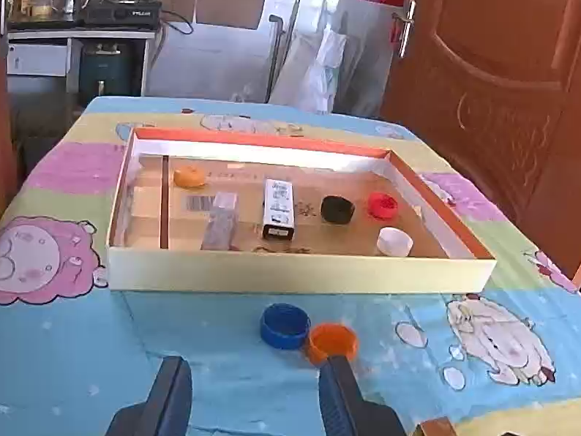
The true width of the blue cap is 0.030 m.
